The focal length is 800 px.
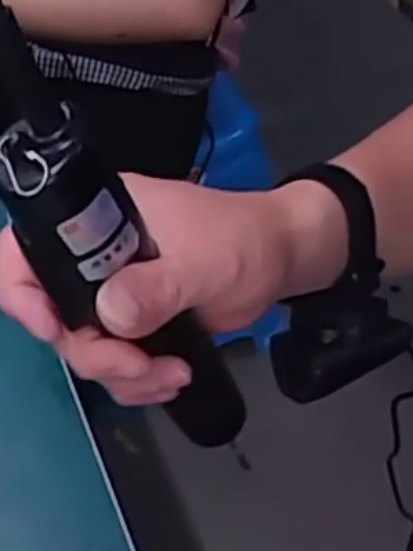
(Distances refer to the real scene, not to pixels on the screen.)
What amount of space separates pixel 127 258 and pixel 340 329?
139 millimetres

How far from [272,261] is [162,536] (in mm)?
834

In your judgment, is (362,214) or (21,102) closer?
(362,214)

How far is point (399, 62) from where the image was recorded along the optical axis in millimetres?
1946

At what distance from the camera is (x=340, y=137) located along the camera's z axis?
70.94 inches

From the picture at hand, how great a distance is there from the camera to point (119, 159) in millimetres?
938

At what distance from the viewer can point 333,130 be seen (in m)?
1.788

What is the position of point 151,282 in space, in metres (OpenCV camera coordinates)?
(-0.019, 0.002, 0.268)

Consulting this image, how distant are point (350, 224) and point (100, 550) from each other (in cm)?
20.5

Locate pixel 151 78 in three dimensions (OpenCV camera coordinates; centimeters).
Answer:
(-6.2, -22.3, 87.8)

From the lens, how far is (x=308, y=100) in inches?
71.34

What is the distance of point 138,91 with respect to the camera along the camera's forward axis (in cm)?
87.5

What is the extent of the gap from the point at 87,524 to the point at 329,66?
162.1cm

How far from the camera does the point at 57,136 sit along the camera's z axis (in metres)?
0.244

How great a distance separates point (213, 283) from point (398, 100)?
1711 millimetres

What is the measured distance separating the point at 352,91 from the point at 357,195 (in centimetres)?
156.1

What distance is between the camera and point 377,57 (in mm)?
1917

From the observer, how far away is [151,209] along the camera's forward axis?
1.018ft

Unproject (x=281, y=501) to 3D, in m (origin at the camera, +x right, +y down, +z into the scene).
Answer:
(0.096, 0.292, 1.099)
